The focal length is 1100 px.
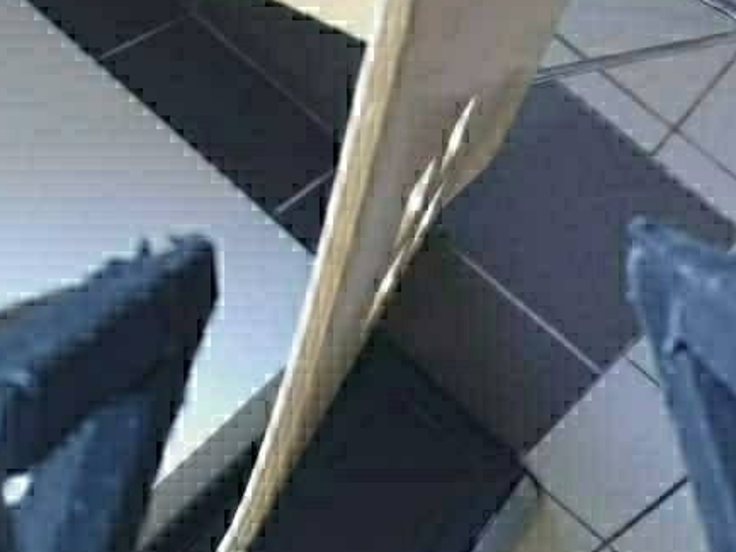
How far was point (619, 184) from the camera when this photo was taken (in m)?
1.083

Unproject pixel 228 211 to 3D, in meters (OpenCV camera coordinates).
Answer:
(-0.141, -0.066, 1.142)

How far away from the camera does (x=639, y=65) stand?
3.324 ft

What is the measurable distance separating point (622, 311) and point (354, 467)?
1.234 feet

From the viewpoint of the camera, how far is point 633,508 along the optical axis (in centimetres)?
136.6

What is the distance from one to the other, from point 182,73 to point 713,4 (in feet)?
1.857

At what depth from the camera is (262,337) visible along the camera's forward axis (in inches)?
42.38

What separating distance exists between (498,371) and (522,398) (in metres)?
0.053

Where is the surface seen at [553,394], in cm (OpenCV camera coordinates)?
(21.8, 14.1, 130.6)

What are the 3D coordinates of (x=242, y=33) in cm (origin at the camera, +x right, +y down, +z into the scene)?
(-13.9, -27.0, 122.7)

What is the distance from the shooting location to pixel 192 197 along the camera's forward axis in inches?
44.40

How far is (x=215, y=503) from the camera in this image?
3.556 ft

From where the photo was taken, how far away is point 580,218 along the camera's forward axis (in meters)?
1.131

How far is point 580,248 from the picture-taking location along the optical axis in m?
1.150

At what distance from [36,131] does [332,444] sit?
492mm

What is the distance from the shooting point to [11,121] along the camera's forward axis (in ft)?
3.505

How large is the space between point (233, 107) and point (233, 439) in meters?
0.382

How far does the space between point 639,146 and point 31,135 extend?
22.91 inches
